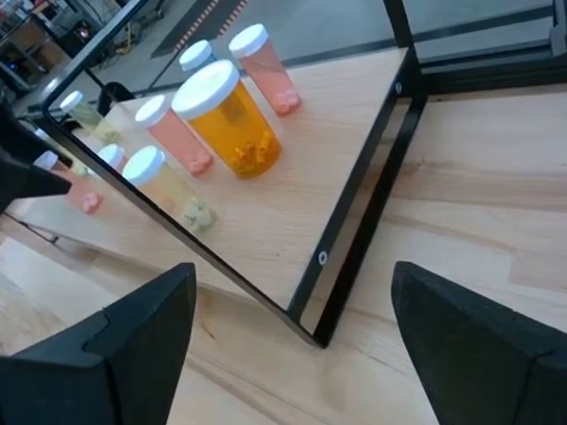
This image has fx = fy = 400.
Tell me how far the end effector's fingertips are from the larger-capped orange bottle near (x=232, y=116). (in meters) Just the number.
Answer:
0.125
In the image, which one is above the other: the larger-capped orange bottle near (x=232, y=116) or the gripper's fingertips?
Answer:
the larger-capped orange bottle near (x=232, y=116)
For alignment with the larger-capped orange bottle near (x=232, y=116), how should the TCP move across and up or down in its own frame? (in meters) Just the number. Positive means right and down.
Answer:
[-0.022, -0.029]
